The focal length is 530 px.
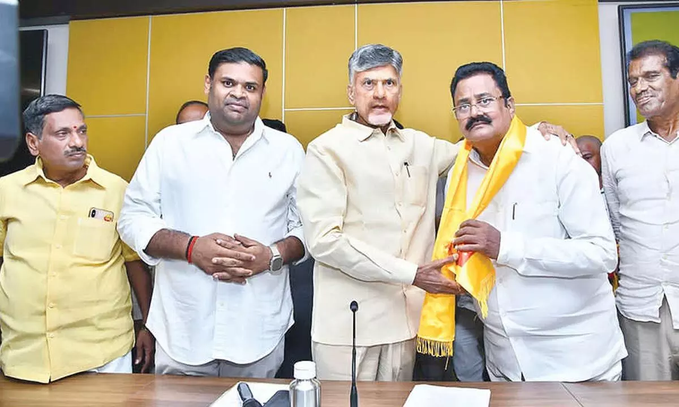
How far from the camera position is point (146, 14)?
3830mm

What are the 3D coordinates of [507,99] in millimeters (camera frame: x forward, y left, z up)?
(2010, -633, 393)

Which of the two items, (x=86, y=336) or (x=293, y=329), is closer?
(x=86, y=336)

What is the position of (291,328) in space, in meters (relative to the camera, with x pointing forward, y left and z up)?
(2.59, 0.23, -0.60)

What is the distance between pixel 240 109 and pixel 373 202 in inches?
26.2

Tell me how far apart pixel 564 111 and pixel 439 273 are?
216 cm

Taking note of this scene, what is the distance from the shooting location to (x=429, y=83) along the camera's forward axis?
3.61 m

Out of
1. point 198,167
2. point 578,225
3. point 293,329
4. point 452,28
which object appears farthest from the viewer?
point 452,28

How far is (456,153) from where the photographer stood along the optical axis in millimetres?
2205

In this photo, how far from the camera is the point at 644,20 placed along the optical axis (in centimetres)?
353

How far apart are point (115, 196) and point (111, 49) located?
6.66 ft

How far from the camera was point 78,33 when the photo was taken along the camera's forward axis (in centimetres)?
393

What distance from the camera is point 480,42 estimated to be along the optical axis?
357 centimetres

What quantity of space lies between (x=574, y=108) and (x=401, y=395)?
267cm

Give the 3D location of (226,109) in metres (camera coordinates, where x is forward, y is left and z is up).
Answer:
(2.15, 0.45, 0.38)

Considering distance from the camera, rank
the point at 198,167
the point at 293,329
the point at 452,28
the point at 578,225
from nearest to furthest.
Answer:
the point at 578,225 < the point at 198,167 < the point at 293,329 < the point at 452,28

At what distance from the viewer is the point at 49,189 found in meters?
2.20

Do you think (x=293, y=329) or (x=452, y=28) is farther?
(x=452, y=28)

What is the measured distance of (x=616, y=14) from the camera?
11.8ft

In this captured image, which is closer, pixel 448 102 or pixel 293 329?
pixel 293 329

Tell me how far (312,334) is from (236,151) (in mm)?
814

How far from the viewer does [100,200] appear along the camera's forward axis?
88.5 inches

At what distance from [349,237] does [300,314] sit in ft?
2.80
